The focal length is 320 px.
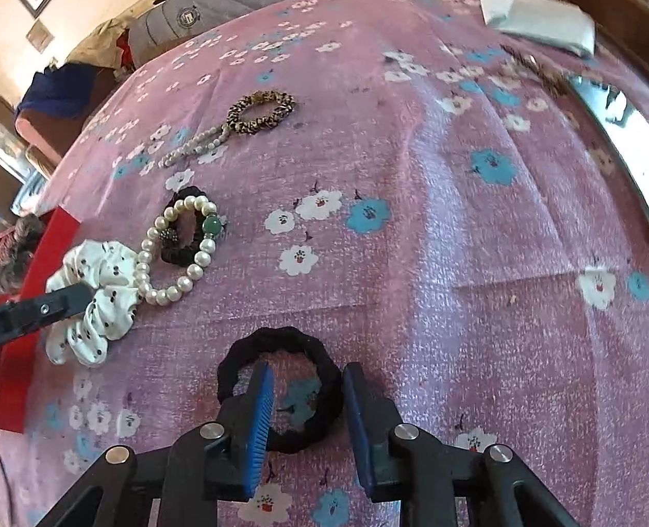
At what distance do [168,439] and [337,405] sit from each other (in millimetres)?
92

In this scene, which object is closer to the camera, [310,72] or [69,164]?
[310,72]

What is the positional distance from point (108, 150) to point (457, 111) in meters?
0.41

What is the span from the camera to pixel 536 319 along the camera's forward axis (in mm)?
114

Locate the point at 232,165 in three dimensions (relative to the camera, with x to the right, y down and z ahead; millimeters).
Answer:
(-66, -73, 218)

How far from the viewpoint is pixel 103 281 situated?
0.543ft

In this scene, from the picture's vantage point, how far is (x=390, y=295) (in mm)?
137

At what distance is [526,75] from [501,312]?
213mm

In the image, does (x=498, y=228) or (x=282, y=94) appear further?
(x=282, y=94)

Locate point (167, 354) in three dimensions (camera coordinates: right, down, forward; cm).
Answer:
(-8.7, 4.9, 15.5)

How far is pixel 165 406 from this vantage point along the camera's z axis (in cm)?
13.9

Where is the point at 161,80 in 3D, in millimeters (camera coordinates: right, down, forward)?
(-267, -318, 419)

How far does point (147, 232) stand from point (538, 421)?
0.868 ft

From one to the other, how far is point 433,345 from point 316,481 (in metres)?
0.07

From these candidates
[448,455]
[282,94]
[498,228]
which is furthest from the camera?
[282,94]

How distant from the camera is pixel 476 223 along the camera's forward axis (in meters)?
0.14

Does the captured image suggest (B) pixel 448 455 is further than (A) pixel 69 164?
No

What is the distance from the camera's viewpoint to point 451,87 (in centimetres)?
19.8

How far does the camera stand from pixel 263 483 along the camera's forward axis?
110 millimetres

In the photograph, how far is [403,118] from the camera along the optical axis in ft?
0.62

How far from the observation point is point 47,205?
34.2 cm

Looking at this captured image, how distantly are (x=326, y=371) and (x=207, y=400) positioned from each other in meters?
0.06

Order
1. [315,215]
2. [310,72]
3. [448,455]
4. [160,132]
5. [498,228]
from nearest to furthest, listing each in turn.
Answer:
[448,455], [498,228], [315,215], [310,72], [160,132]
